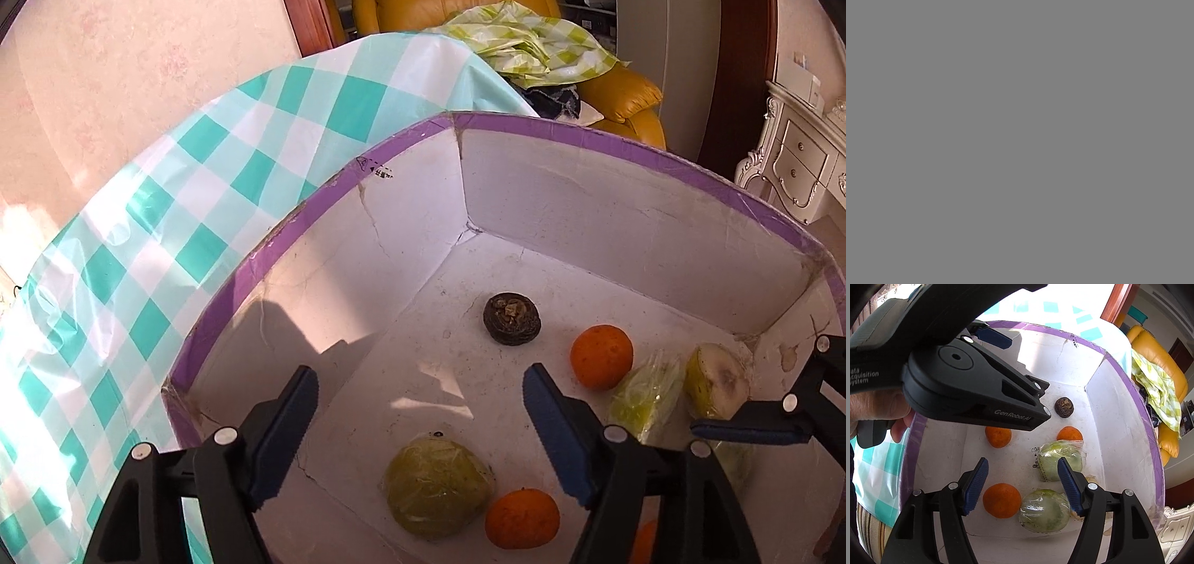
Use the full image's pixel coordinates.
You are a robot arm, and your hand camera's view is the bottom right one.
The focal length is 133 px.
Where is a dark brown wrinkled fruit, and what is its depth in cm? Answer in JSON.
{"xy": [1063, 407], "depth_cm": 22.2}
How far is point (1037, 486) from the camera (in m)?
0.173
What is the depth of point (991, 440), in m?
0.166
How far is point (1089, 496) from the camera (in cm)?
6.5
